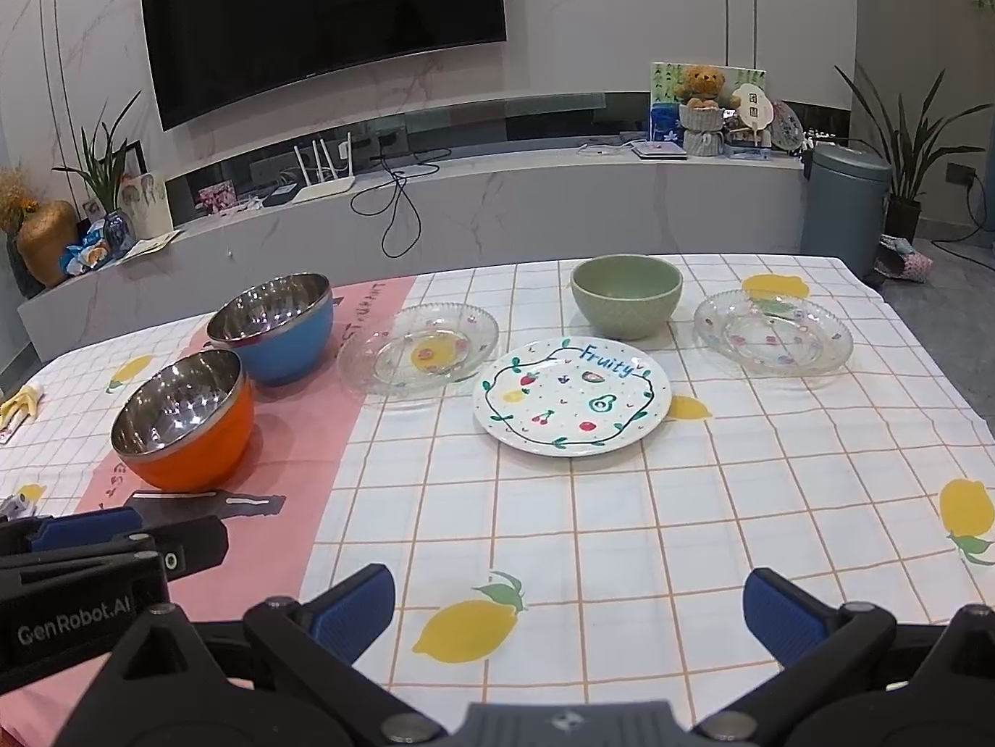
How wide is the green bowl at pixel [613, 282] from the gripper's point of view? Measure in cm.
8.6 centimetres

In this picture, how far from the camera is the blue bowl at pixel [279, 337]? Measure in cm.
40.1 centimetres

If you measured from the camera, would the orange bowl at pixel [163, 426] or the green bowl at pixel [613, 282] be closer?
The orange bowl

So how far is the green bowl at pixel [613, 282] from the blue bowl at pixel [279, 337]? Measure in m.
0.302 metres

